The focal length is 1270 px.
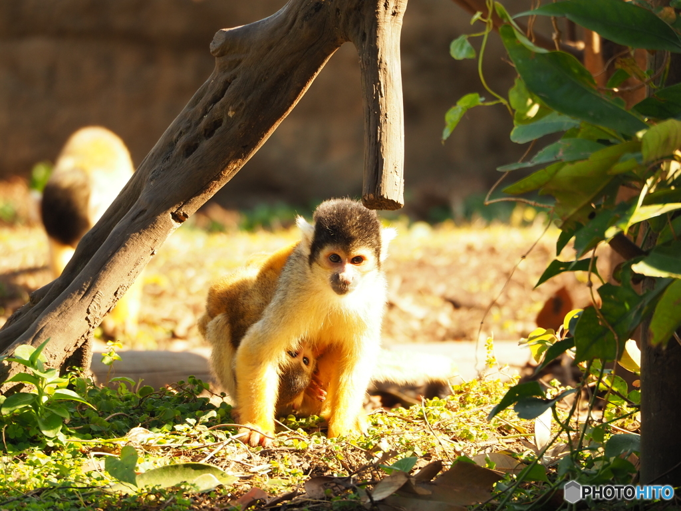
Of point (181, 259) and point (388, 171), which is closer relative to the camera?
point (388, 171)

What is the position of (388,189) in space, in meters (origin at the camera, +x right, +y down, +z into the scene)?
(0.17, -0.24, 4.61)

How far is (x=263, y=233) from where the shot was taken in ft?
61.2

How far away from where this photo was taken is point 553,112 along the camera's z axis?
3729 millimetres

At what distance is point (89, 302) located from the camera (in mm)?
5707

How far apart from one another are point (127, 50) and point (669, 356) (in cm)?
2210

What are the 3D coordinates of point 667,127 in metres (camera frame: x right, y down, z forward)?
(0.77, -0.30, 2.99)

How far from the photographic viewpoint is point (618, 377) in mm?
5121

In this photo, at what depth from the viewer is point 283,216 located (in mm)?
22156

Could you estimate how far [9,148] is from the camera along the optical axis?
2452 cm

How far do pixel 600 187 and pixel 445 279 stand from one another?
34.7ft

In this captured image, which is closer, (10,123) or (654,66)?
(654,66)

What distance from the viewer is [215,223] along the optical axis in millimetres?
20859

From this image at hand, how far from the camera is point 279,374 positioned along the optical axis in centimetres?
663

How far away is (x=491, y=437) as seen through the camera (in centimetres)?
594

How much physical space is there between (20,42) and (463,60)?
28.7ft

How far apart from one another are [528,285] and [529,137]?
9.95 m

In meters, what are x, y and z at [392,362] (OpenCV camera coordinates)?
(0.32, 0.64, 7.66)

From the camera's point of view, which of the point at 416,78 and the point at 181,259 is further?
the point at 416,78

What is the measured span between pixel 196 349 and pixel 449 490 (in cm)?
544

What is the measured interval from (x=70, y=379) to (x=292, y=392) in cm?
128

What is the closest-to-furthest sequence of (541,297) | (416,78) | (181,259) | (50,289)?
(50,289) < (541,297) < (181,259) < (416,78)

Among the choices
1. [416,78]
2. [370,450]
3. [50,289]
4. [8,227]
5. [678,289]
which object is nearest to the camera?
[678,289]
